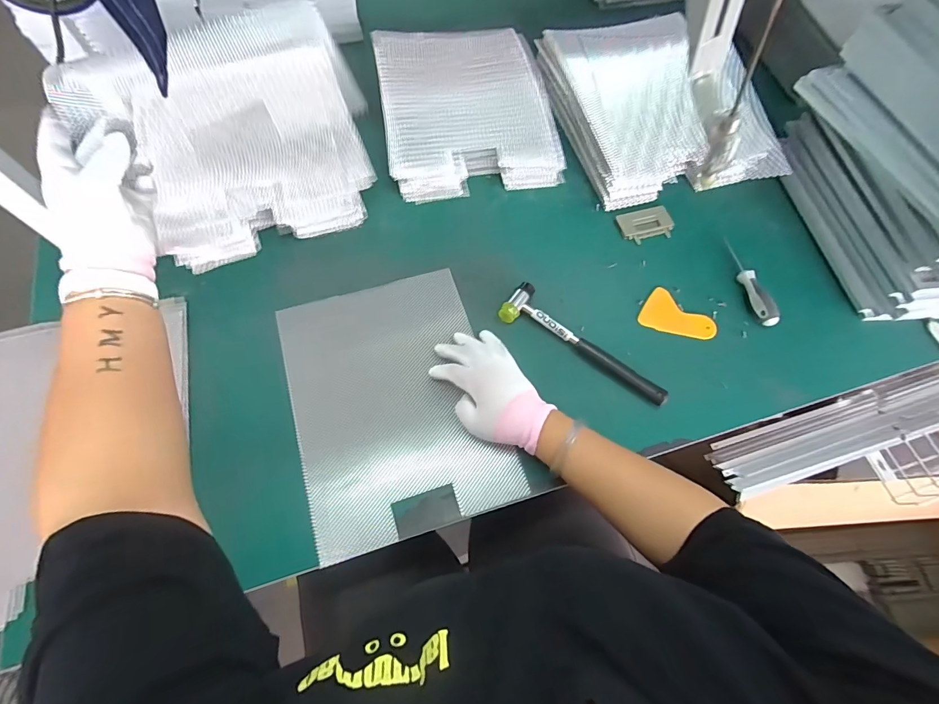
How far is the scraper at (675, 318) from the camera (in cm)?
60.3
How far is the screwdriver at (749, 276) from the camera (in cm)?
61.7
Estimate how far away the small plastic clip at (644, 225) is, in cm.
65.9
